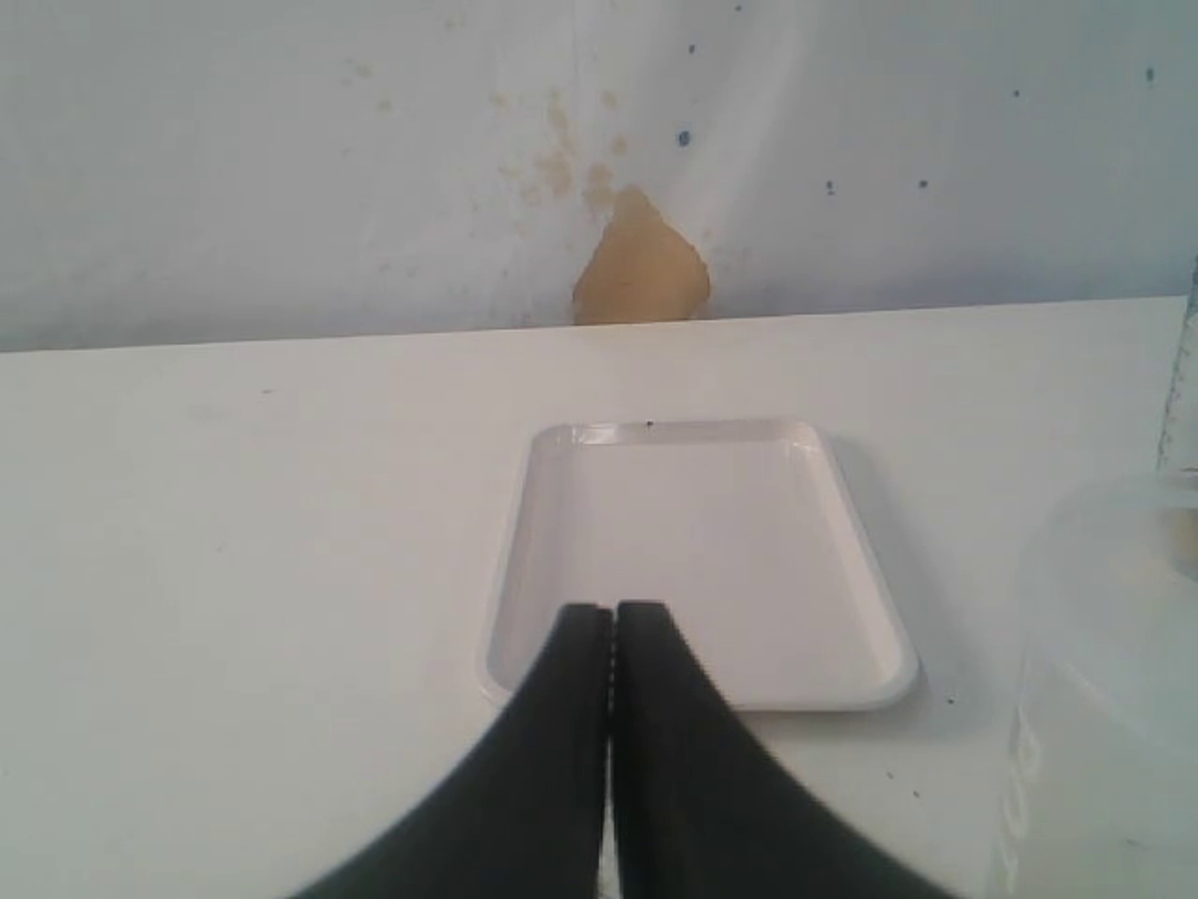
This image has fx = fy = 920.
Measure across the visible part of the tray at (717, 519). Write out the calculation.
Real span ≈ 17.3 cm
Opposite edges: (500, 565), (876, 565)
Span in the image = 876 - 500 = 376 px
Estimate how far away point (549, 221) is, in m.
0.717
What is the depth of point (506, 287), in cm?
74.1
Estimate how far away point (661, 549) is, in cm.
45.9
